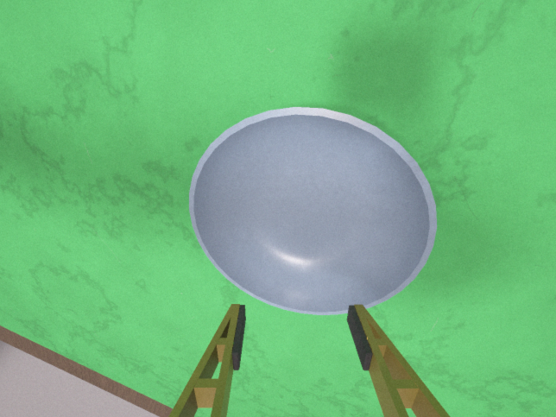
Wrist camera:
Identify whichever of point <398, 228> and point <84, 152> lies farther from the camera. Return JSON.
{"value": "point <84, 152>"}
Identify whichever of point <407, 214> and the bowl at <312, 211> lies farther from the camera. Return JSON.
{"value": "bowl at <312, 211>"}
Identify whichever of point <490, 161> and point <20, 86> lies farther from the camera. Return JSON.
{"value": "point <20, 86>"}
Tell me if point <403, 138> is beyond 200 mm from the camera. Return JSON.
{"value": false}
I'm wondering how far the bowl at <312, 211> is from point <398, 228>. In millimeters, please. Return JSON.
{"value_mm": 49}
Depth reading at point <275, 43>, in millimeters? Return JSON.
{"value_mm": 121}
